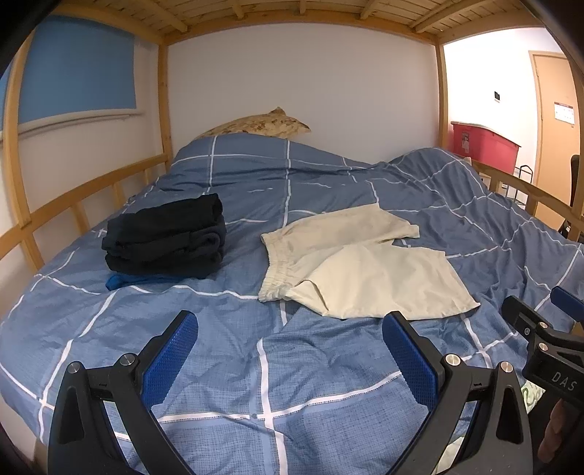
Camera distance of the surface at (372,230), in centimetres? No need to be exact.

About 57 centimetres from the camera.

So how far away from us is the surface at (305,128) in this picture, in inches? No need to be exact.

I'd estimate 38 inches.

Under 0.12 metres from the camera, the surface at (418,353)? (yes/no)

Yes.

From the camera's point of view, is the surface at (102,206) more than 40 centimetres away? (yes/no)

Yes.

